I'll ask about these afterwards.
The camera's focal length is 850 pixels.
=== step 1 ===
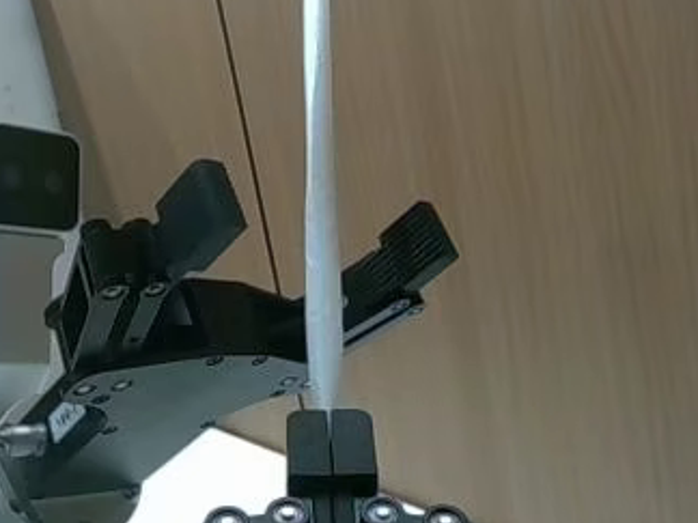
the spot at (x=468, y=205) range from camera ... 540 mm
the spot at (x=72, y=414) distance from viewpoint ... 247 mm
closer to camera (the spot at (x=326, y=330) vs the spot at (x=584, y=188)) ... the spot at (x=326, y=330)
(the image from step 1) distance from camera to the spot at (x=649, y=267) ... 460 mm
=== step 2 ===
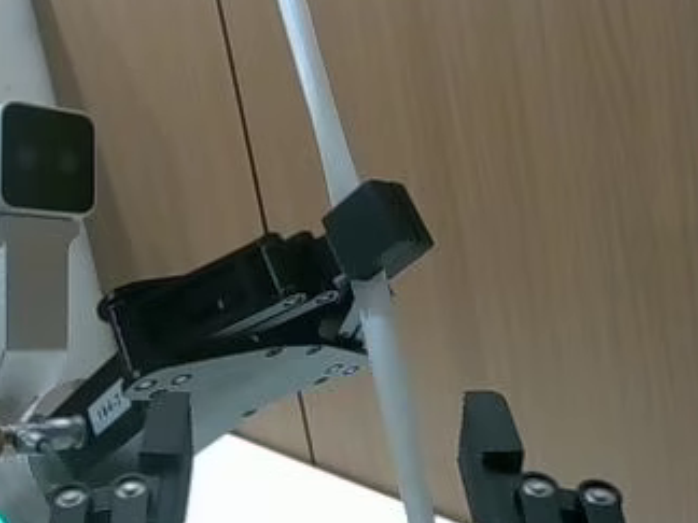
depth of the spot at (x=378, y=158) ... 586 mm
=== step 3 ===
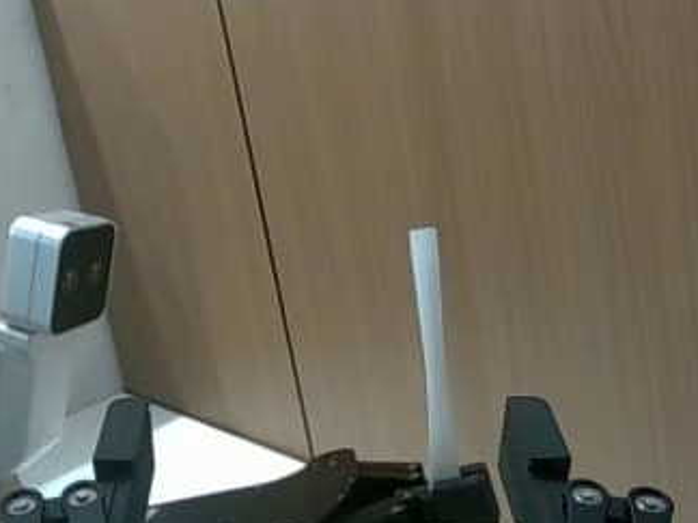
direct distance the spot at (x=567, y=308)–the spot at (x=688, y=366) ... 74 mm
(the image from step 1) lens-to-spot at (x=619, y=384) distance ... 499 mm
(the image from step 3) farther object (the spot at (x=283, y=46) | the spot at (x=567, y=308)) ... the spot at (x=283, y=46)
